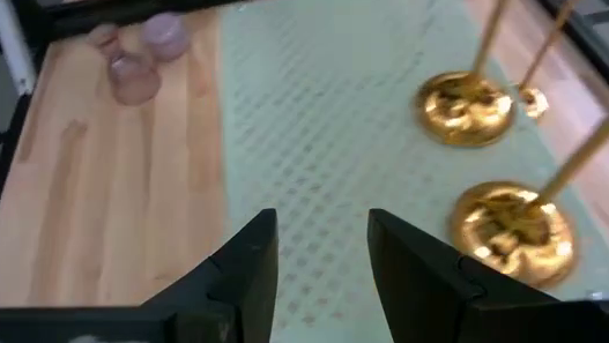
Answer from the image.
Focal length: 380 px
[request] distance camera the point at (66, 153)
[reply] 464 millimeters.
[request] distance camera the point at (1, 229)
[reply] 416 millimeters.
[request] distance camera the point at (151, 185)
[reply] 425 millimeters.
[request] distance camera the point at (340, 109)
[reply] 452 millimeters.
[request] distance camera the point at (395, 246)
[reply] 85 millimeters.
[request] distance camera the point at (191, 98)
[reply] 488 millimeters.
